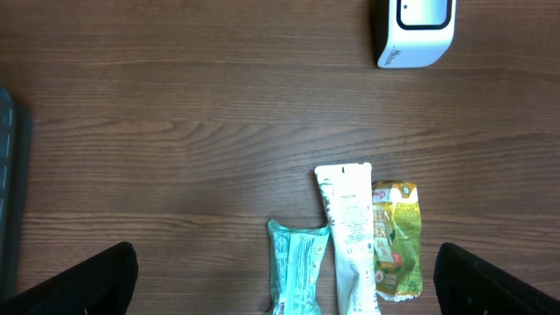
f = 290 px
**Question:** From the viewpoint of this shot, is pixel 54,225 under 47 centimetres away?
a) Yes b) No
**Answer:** a

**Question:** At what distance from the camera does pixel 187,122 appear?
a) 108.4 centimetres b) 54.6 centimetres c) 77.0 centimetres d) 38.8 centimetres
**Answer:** d

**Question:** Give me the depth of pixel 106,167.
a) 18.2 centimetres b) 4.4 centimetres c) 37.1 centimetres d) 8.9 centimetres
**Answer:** c

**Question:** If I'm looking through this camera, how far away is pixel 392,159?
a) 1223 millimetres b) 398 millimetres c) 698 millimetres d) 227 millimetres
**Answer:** b

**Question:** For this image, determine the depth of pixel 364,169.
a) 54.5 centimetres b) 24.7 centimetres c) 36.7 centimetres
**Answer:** c

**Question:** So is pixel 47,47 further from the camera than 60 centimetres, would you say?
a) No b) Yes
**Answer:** a

